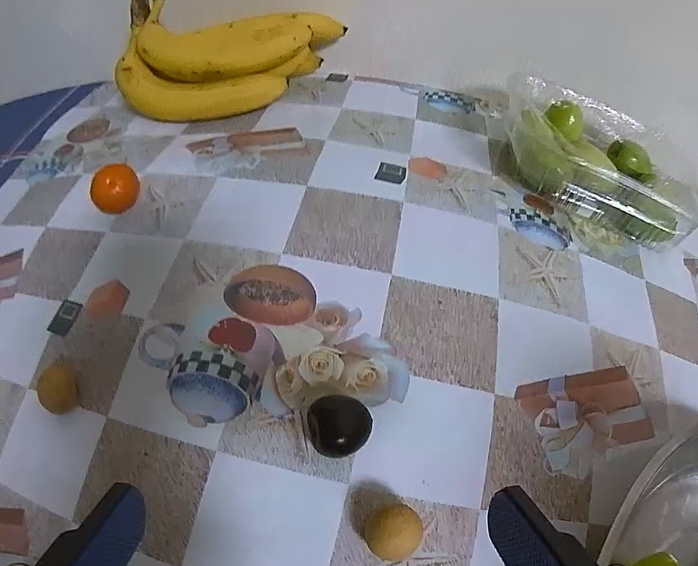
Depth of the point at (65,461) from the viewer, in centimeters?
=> 16.7 centimeters
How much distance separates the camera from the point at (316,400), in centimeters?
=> 17.9 centimeters
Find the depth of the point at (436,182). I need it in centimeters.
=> 29.5 centimeters
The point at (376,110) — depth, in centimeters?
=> 35.6 centimeters
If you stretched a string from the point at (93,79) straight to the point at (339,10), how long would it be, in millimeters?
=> 324 millimeters
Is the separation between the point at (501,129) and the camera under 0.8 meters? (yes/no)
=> Yes
